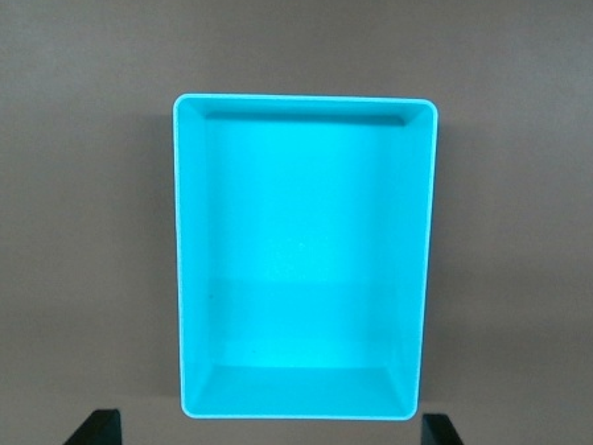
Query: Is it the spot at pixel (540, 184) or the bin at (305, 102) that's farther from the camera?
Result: In terms of distance to the camera, between the spot at pixel (540, 184) and the bin at (305, 102) the larger belongs to the spot at pixel (540, 184).
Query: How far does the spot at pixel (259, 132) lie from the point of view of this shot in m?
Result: The spot at pixel (259, 132) is at a depth of 0.558m.
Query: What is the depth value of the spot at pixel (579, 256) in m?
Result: The spot at pixel (579, 256) lies at roughly 0.580m from the camera.
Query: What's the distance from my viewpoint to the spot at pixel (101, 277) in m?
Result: Judging by eye, the spot at pixel (101, 277) is 0.592m from the camera.
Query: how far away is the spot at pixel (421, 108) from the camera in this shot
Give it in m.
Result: The estimated depth of the spot at pixel (421, 108) from the camera is 0.468m.
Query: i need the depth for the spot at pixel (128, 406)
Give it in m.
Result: The camera sees the spot at pixel (128, 406) at a depth of 0.615m.
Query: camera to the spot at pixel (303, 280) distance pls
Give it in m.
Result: Looking through the camera, the spot at pixel (303, 280) is about 0.582m away.
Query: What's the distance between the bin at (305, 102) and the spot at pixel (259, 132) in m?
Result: The direct distance between the bin at (305, 102) and the spot at pixel (259, 132) works out to 0.089m.
